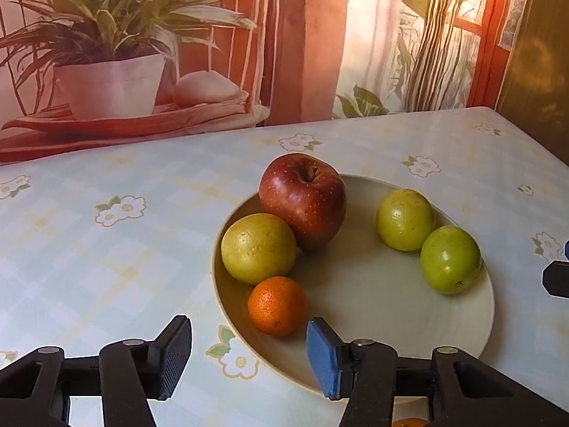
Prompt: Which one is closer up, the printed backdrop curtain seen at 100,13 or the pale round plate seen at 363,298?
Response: pale round plate

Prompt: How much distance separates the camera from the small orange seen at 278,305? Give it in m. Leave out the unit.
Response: 0.212

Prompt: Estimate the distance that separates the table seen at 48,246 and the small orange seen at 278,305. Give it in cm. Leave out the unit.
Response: 19.2

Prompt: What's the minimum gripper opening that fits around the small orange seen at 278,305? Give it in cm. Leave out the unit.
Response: 3.4

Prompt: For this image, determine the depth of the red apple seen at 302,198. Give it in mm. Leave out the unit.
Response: 248

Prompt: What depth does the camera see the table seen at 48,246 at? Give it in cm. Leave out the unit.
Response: 28.3

